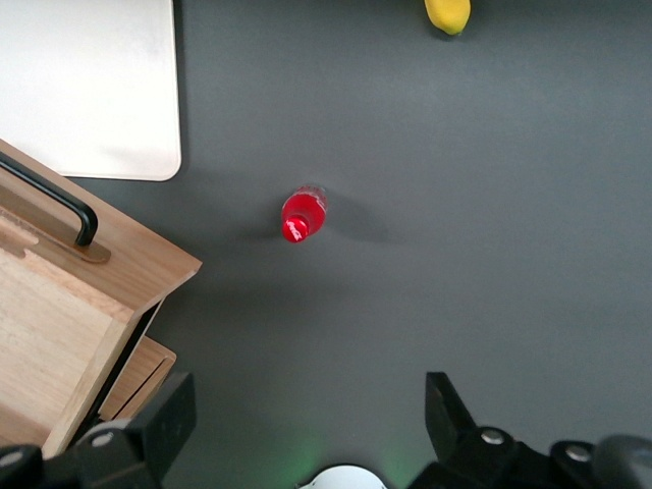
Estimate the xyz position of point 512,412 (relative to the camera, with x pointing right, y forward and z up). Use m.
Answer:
(0.315, 0.674, -0.290)

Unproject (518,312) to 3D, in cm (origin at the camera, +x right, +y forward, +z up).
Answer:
(29.9, 62.4, -10.8)

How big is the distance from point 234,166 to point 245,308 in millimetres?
226

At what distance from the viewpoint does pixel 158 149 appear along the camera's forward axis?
569mm

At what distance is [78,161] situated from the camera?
57.7cm

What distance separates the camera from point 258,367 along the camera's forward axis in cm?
66.6

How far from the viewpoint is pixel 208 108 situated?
0.553 m

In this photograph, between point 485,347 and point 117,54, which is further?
point 485,347

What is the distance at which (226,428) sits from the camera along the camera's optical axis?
703 mm

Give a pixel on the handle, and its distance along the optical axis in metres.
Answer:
[73, 204], 0.315 metres

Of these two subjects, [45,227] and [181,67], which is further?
[181,67]

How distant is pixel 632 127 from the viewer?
0.542 m

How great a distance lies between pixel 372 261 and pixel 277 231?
0.500 ft

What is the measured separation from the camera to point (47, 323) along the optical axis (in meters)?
0.404

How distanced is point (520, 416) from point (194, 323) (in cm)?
58.0

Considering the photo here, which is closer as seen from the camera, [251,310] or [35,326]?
[35,326]

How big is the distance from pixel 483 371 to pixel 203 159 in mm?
562

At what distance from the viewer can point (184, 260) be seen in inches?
17.65
